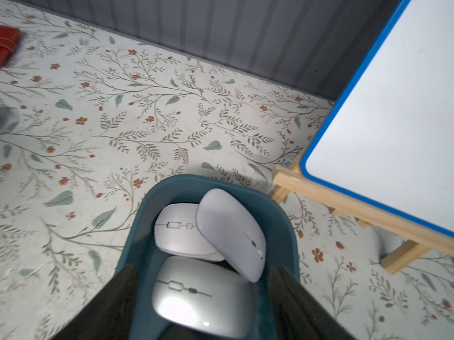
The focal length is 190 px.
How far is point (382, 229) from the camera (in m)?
0.290
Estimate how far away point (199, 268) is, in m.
0.207
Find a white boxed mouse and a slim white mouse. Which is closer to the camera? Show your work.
White boxed mouse: at (179, 238), depth: about 21.9 cm
Slim white mouse: at (201, 295), depth: about 19.5 cm
Compare the depths: 19.5 < 21.9
Answer: slim white mouse
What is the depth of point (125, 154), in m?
0.294
